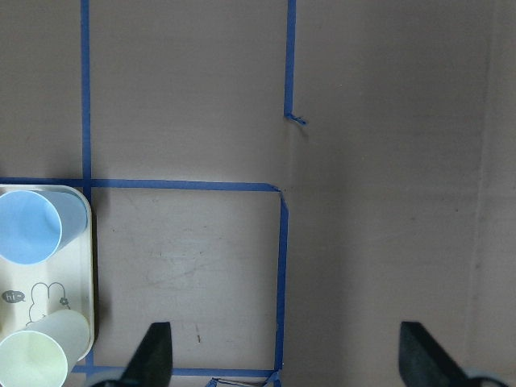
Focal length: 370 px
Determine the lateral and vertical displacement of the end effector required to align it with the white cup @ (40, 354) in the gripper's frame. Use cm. left 27.9 / down 16.7
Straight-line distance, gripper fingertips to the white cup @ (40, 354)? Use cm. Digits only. 42.2
